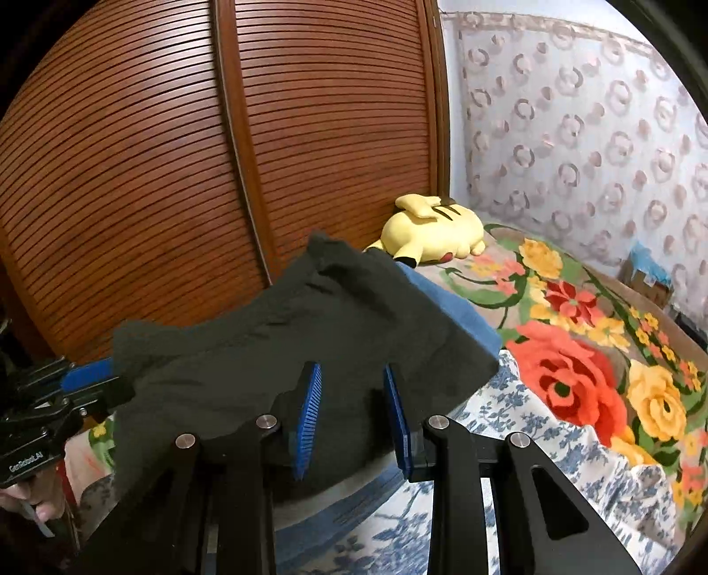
Operator: what's the real distance pixel (246, 283) to pixel (407, 346)
In centimeters, please. Digits only.
Robot: 72.7
Operator: How far off is pixel (530, 283) from whoever took this picture (centimeters)? Digits only.
Robot: 75.7
Operator: Does pixel (503, 251) appear deeper in the image than pixel (407, 346)?
Robot: Yep
